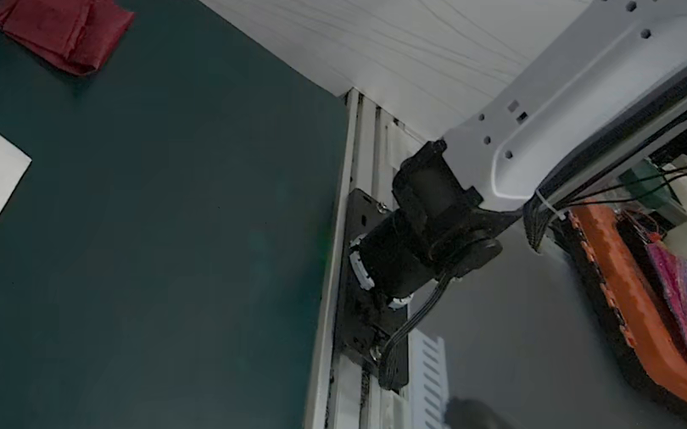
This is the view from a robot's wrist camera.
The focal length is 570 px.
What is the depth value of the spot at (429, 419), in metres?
~0.542 m
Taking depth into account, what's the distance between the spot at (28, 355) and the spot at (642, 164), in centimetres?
~85.8 cm
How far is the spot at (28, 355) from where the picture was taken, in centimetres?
~32.2 cm
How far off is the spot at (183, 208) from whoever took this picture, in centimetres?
~47.7 cm
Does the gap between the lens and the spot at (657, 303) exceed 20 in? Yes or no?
Yes
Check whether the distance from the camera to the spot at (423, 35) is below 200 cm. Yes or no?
Yes
